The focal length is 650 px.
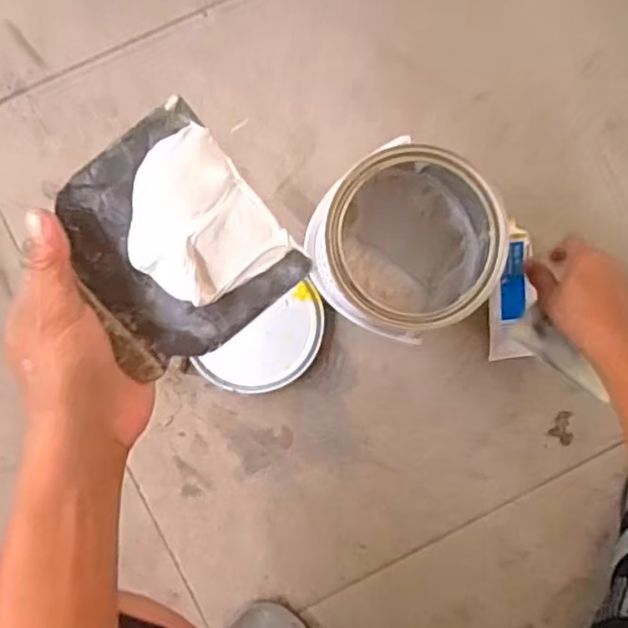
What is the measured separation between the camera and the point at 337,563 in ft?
2.26

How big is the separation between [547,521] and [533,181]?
1.184 ft

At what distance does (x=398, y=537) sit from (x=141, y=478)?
277 millimetres

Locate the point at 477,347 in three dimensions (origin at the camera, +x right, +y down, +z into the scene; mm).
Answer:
(172, 36, 685)

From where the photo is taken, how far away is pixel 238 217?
0.35m

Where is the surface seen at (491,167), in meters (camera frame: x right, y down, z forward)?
(0.188, -0.155, 0.690)

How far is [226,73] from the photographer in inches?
26.47

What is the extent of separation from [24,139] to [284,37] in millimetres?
283

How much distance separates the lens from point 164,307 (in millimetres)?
354

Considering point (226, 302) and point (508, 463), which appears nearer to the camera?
point (226, 302)

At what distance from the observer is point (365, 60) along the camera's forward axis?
689 millimetres

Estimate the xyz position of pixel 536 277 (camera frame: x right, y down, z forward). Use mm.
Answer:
(208, -34, 608)

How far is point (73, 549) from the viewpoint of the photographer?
1.036 ft

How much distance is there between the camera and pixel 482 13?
689 mm

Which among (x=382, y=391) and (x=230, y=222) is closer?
(x=230, y=222)

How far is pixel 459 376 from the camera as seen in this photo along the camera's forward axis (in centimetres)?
68.7

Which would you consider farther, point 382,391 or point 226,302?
point 382,391

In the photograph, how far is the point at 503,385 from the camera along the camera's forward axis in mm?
689

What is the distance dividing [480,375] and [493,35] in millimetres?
360

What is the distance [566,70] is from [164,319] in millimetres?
556

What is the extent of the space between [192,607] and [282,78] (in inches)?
21.84
